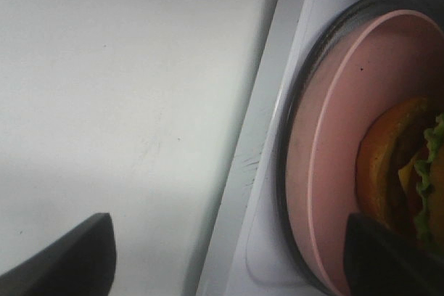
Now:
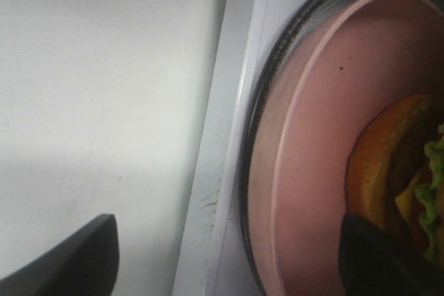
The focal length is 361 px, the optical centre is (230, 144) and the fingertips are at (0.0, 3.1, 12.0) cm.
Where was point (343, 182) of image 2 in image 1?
[354, 162]
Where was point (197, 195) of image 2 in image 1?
[240, 158]
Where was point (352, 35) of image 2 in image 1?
[372, 45]
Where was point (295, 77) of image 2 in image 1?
[331, 72]
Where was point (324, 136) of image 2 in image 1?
[344, 122]
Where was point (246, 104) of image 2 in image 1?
[288, 88]
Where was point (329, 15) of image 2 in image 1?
[355, 26]
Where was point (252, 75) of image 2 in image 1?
[294, 66]
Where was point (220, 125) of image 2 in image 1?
[265, 103]
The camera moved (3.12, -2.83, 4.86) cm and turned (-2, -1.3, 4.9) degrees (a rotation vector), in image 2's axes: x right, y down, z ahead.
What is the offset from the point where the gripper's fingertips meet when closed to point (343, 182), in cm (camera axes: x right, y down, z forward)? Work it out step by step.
In image 1: (354, 162)
Lens distortion: small
With the camera's turn undone = (354, 162) rotated by (2, 1.3, -4.9) degrees = (364, 138)
Disparity in y = 138 - 182 = -44 px
Pixels from centre = 138 - 144 = -6 px
Depth = (focal length * move down - pixels from centre * move ahead) / disparity = (361 * (-2.83) - (-6) * 4.86) / (-44) = (-1021.63 - (-29.16)) / (-44) = -992.47 / (-44) = 22.6 cm
Right of the camera = (x - centre x) * depth / focal length = (343 - 230) * 22.6 / 361 = 7.1 cm
Down from the camera = (y - centre y) * depth / focal length = (182 - 144) * 22.6 / 361 = 2.4 cm
From the fingertips = (right, down, depth) - fingertips = (7.1, 2.4, 22.6) - (0.0, 3.1, 12.0) = (7.1, -0.7, 10.6) cm
Between the fingers? no
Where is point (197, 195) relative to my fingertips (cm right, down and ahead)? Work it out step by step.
In image 1: (240, 158)
Lens distortion: small
With the camera's turn undone = (240, 158) rotated by (2, 1.3, -4.9) degrees = (249, 144)
Disparity in x = 249 - 197 = 52 px
Pixels from centre = 249 - 230 = 19 px
Depth = (focal length * move right - pixels from centre * move ahead) / disparity = (361 * 3.12 - 19 * 4.86) / 52 = (1126.32 - 92.34) / 52 = 1033.98 / 52 = 19.9 cm
Right of the camera = (x - centre x) * depth / focal length = (197 - 230) * 19.9 / 361 = -1.8 cm
Down from the camera = (y - centre y) * depth / focal length = (195 - 144) * 19.9 / 361 = 2.8 cm
From the fingertips = (right, down, depth) - fingertips = (-1.8, 2.8, 19.9) - (0.0, 3.1, 12.0) = (-1.8, -0.3, 7.9) cm
Between the fingers? no
